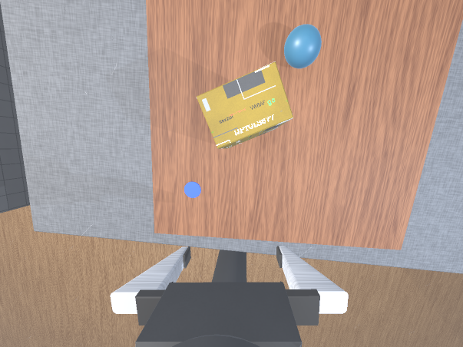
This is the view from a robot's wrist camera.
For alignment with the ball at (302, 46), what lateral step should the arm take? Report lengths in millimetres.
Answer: For the ball at (302, 46): 70 mm right.
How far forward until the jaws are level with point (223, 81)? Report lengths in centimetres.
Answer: It's 10 cm.
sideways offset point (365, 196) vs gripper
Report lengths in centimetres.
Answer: It's 18 cm right.
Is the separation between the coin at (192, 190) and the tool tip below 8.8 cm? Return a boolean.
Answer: False
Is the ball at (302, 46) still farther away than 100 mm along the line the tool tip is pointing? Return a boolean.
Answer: False
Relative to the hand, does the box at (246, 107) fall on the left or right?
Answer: Right.
